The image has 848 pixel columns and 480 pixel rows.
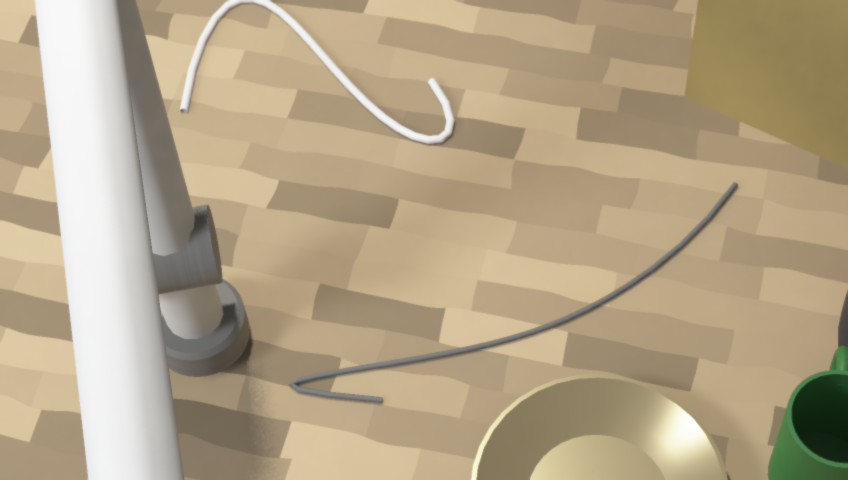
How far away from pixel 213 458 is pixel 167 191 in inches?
8.82

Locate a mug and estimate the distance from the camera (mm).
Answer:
(815, 427), 1149 mm

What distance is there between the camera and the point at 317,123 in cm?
132.3

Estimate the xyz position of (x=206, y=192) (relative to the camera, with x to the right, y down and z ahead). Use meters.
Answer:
(-0.174, -0.038, 1.294)

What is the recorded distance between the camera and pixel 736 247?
1.242m

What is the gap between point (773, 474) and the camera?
3.687ft

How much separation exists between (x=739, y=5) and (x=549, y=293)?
25.6 cm

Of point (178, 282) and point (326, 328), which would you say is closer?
point (178, 282)

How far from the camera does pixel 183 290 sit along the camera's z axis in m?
1.126

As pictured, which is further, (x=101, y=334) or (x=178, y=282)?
(x=178, y=282)

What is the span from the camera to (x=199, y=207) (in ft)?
3.644

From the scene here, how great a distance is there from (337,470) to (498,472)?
117mm

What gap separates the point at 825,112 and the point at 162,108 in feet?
1.693

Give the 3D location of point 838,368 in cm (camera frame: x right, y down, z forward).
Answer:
(27.9, 8.7, 109.3)

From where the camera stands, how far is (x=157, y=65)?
1363mm

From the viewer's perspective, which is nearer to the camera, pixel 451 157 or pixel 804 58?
pixel 804 58

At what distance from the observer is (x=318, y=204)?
1.282 metres

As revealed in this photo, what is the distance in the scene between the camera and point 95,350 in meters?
0.747
